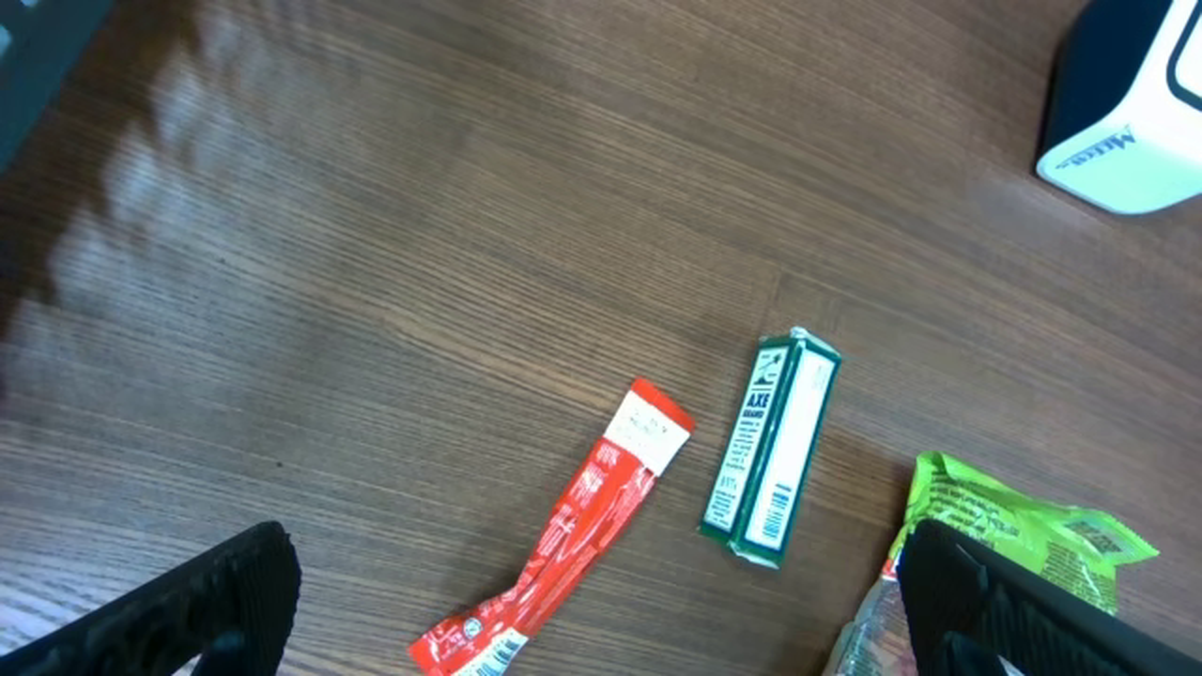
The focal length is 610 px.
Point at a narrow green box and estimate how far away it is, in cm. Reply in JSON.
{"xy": [748, 515], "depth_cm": 25.3}
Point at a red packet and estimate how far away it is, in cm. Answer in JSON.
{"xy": [474, 641], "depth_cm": 23.8}
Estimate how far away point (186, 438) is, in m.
0.228
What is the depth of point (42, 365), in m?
0.219
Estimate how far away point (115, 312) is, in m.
0.226
